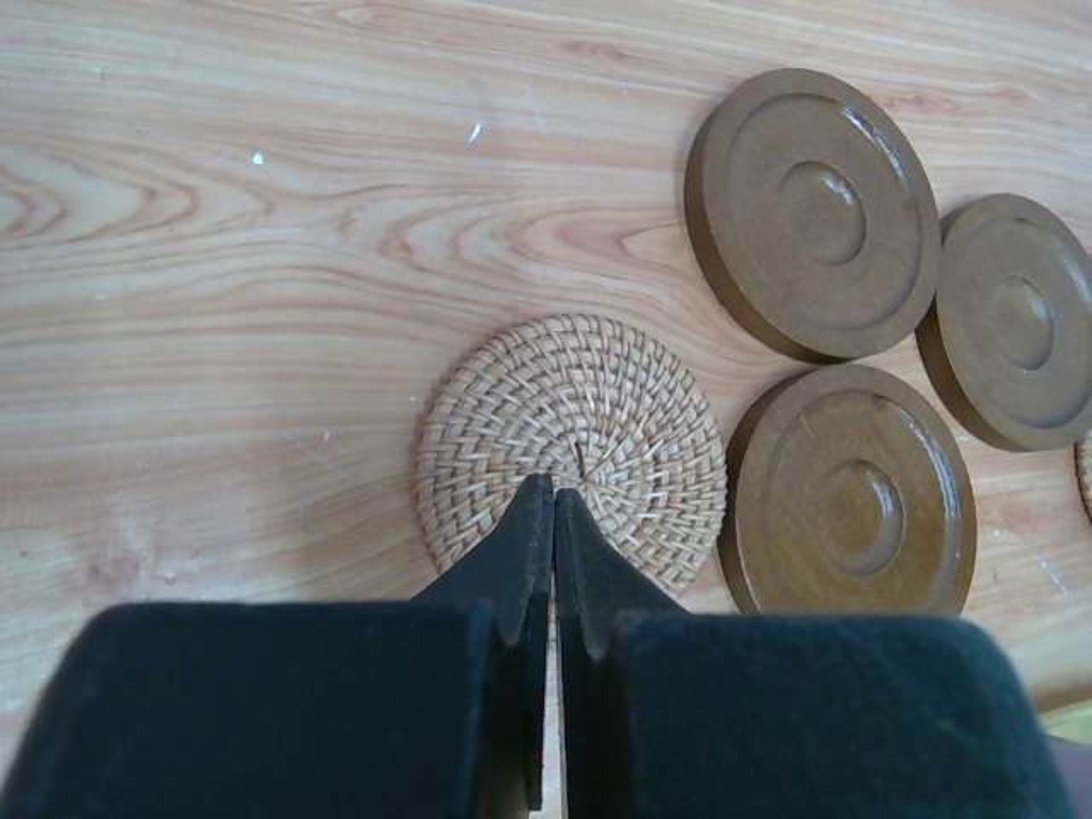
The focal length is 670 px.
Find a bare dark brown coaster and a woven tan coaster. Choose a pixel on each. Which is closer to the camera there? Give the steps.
Bare dark brown coaster: pixel (1007, 331), depth ≈ 27.5 cm
Woven tan coaster: pixel (577, 400), depth ≈ 20.5 cm
Depths: 20.5 < 27.5
Closer to the camera: woven tan coaster
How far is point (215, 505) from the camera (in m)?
0.167
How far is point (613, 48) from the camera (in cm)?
22.8
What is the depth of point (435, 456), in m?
0.188
